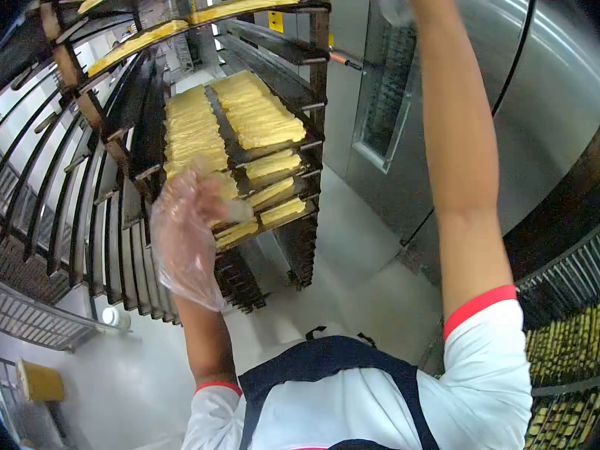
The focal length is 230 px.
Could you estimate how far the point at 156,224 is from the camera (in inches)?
8.99

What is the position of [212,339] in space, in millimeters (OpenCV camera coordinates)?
(-130, 168, 293)

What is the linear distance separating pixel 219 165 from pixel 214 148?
46mm

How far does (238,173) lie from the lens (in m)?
0.52

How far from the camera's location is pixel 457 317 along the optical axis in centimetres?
16.8

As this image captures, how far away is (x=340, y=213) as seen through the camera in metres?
1.87

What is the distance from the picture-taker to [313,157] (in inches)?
20.80

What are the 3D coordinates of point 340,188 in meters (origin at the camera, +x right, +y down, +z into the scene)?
(0.349, -0.313, 1.947)

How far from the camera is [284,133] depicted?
44.2 centimetres

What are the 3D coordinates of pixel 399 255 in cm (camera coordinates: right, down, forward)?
(74.3, 21.9, 160.1)

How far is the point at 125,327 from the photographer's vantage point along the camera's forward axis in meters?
1.16

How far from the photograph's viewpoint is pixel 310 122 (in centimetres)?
46.1

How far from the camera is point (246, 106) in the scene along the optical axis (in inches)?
20.09
